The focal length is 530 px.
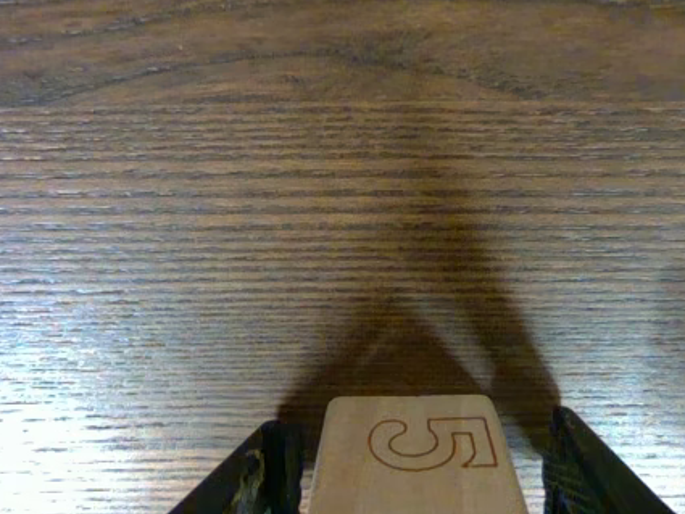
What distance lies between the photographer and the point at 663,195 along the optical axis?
7.9cm

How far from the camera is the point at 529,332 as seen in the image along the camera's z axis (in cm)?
8.8

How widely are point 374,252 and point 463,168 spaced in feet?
0.065

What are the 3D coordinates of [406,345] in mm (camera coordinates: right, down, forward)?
(12, 16, 92)

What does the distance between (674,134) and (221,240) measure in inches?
2.92

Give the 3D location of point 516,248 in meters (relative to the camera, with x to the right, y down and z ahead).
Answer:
(0.029, -0.001, 0.084)

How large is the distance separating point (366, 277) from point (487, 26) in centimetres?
4.3

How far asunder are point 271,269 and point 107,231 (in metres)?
0.027

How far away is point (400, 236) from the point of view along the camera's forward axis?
0.281 feet

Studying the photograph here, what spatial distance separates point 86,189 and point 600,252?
3.32 inches

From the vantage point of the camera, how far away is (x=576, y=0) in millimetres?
72

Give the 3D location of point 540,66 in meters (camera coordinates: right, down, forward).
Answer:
(0.030, -0.028, 0.075)

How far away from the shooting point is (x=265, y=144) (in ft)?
0.273

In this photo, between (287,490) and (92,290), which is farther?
(92,290)

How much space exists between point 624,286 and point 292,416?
64 mm

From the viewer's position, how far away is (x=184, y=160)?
0.086 meters

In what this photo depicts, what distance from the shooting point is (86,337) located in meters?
0.097

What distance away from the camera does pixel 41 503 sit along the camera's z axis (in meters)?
0.110

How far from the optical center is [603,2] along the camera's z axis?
0.072 metres
